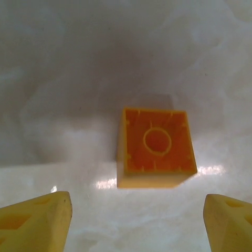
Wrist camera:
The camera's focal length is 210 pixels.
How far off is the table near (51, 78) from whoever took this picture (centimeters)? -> Roughly 9.7 centimeters.
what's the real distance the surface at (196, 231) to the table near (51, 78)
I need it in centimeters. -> Straight line: 13.4 centimeters.
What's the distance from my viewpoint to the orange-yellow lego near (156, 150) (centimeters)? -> It's 9.5 centimeters away.
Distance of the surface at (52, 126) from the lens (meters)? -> It's 0.104 meters away.
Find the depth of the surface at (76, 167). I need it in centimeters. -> I'd estimate 11.3 centimeters.
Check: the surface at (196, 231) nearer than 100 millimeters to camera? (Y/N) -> N
